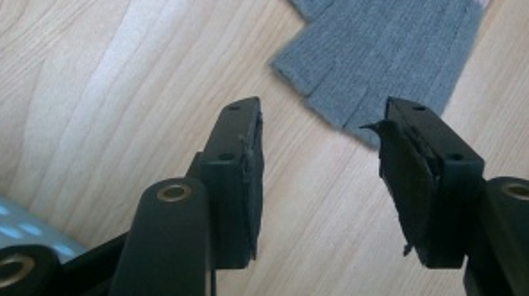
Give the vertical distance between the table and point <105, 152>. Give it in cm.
Its height is 0.0 centimeters.
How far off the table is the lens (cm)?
The camera is at 19.2 centimeters.
